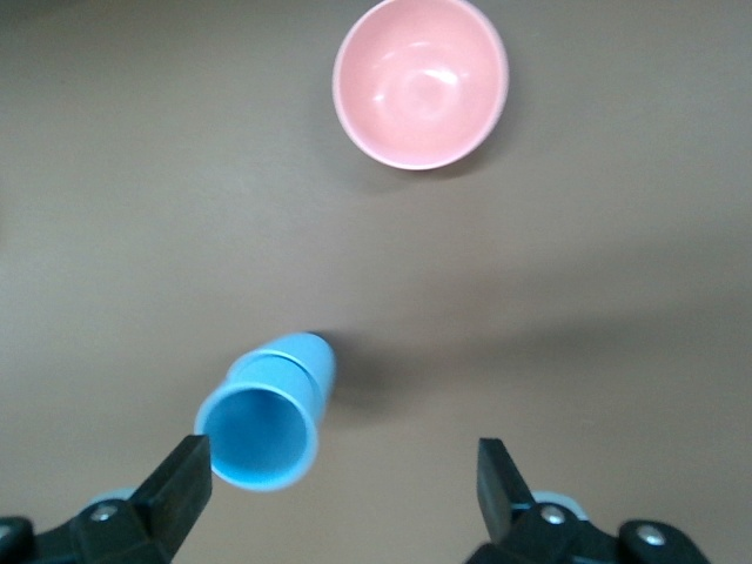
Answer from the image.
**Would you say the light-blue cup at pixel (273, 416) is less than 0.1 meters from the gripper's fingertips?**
no

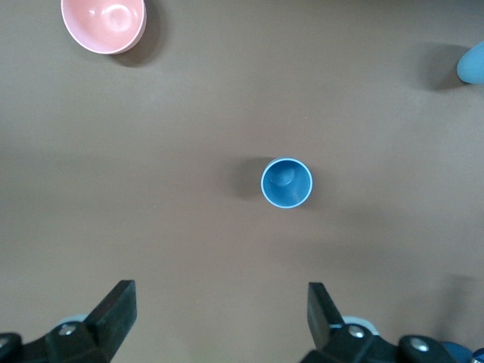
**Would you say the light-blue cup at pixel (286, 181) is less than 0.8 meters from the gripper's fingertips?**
yes

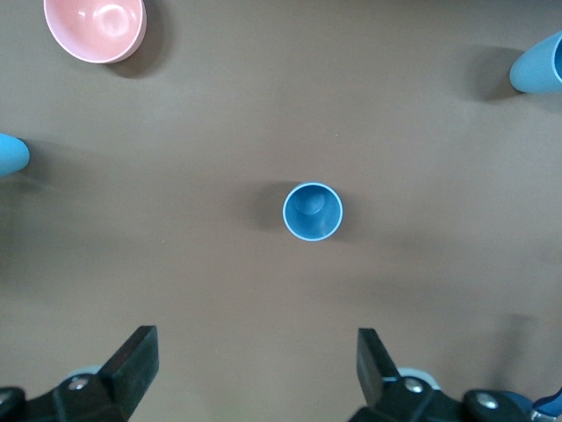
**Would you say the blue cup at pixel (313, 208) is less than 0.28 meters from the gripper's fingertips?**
no

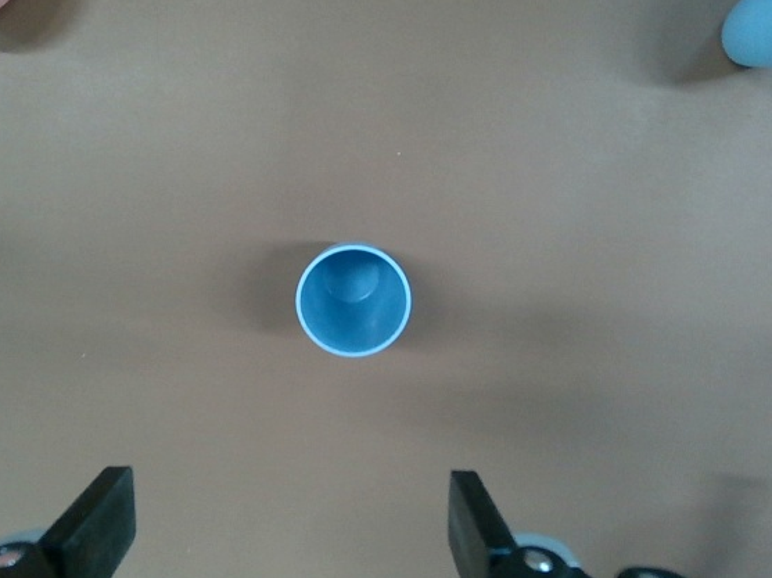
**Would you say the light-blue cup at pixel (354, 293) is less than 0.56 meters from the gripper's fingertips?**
yes

